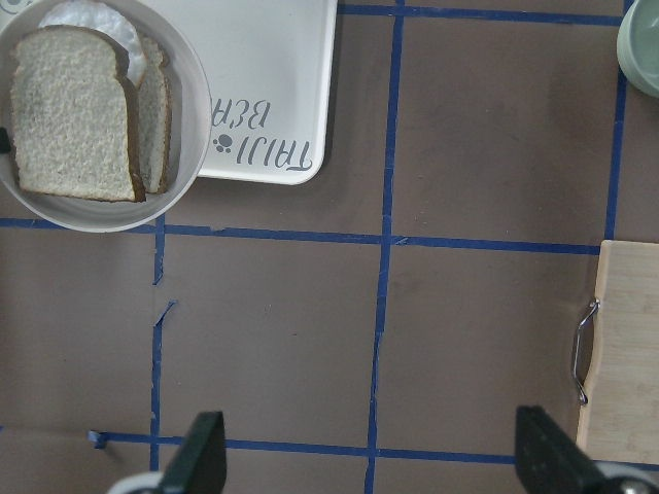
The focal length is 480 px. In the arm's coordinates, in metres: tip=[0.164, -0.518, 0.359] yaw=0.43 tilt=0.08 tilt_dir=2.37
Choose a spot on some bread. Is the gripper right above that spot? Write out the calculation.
Bread: pixel (74, 98)
Spot straight below the gripper: (353, 293)
Error right in the image ≈ -0.216 m
Error up in the image ≈ 0.174 m
Image right, in the arm's axes = (cos(yaw), sin(yaw)) = (cos(0.43), sin(0.43)) = (0.909, 0.417)
Image up, in the arm's axes = (-sin(yaw), cos(yaw)) = (-0.417, 0.909)
Move = error right × image right + error up × image up = -0.216 × (0.909, 0.417) + 0.174 × (-0.417, 0.909) = (-0.269, 0.068) m
Target = tip + move = (0.164, -0.518) + (-0.269, 0.068) = (-0.105, -0.450) m
Distance to move = √((-0.269)² + 0.068²) = 0.277 m
Lined up (within 0.02 m)? 0.277 ≥ 0.02, so no
